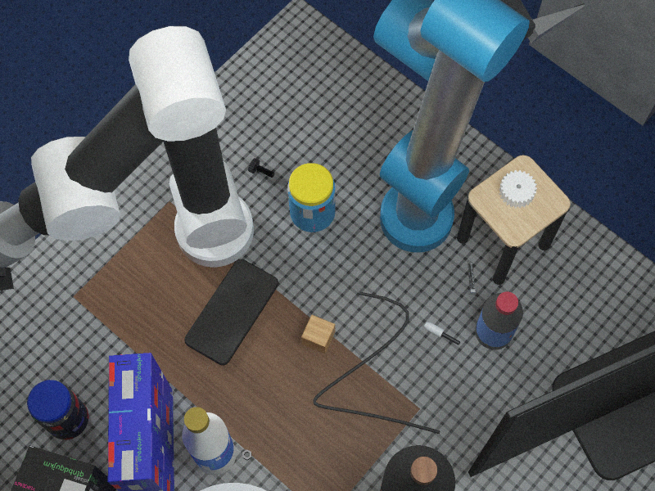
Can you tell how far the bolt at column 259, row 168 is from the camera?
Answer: approximately 1.70m
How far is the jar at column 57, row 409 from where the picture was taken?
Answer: approximately 1.45m
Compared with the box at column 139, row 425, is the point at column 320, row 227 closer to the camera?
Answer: no
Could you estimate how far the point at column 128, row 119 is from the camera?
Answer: approximately 1.25m
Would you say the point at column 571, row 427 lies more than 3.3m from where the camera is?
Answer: no
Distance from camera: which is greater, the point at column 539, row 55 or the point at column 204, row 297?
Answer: the point at column 539, row 55
